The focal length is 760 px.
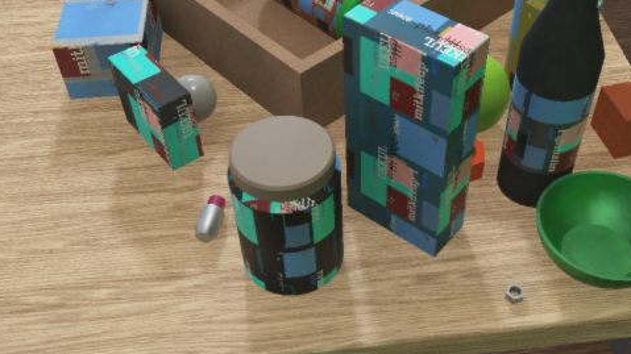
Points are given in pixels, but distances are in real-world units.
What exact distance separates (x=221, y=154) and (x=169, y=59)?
0.151m

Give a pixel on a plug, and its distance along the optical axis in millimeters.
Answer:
(210, 219), 597 millimeters

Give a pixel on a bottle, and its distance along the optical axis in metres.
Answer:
(557,70), 0.512 metres

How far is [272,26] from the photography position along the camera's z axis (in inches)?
31.36

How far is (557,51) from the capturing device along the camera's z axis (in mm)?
507

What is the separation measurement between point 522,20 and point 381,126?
0.678 ft

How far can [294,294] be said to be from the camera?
0.557m

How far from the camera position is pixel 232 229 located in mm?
613

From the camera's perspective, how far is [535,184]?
23.35 inches

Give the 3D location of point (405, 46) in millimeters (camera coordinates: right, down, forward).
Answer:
(55, -81, 466)

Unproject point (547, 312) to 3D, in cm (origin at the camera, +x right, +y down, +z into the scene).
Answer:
(17.0, 9.9, 54.2)

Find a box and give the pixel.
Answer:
(103, 33)

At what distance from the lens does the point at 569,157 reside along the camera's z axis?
57.5cm

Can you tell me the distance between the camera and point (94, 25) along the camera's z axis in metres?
0.710

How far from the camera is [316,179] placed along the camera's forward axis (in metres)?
0.485
